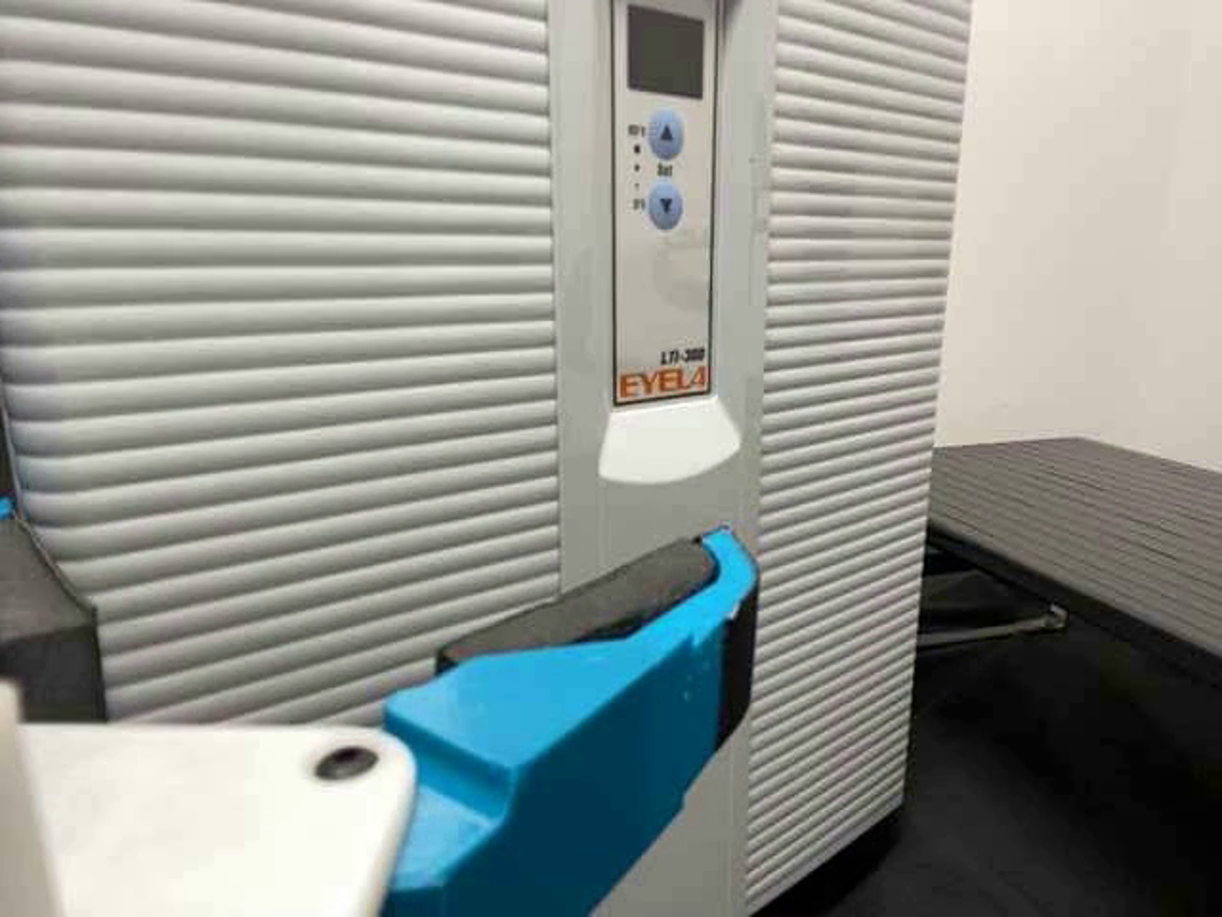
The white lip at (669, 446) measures 0.023 m across.
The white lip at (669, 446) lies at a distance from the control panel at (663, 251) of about 0.055 m.
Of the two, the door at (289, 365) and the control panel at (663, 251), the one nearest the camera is the door.
